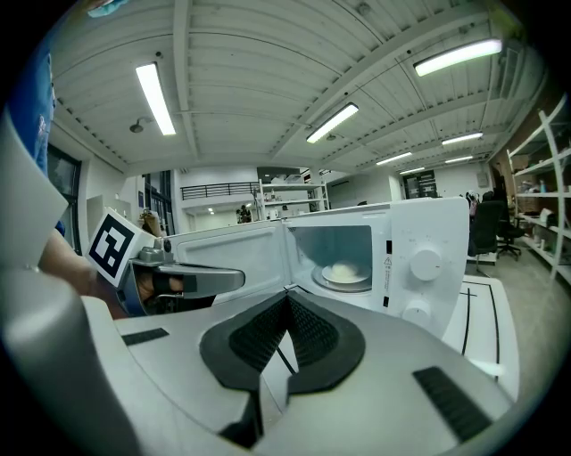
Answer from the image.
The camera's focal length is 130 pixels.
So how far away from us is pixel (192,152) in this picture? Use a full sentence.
Along the camera's viewing axis, pixel (192,152) is 2.52 m out.
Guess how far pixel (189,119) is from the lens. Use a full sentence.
Relative to the camera, pixel (189,119) sits at a depth of 1.42 m.
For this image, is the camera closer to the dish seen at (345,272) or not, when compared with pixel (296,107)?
yep
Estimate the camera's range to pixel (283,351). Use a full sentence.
Pixel (283,351) sits 0.20 m from the camera.
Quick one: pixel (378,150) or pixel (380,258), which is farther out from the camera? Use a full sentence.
Between pixel (380,258) and pixel (378,150), the object deeper in the scene is pixel (378,150).
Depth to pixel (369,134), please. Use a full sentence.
The distance between the camera and pixel (369,134) comes out to 2.71 m.
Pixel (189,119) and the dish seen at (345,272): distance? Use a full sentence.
The direct distance between pixel (189,119) and the dish seen at (345,272) works out to 2.57 m.
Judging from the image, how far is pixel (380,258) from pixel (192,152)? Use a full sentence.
The actual distance between pixel (380,258) and pixel (192,152) is close to 3.74 m.
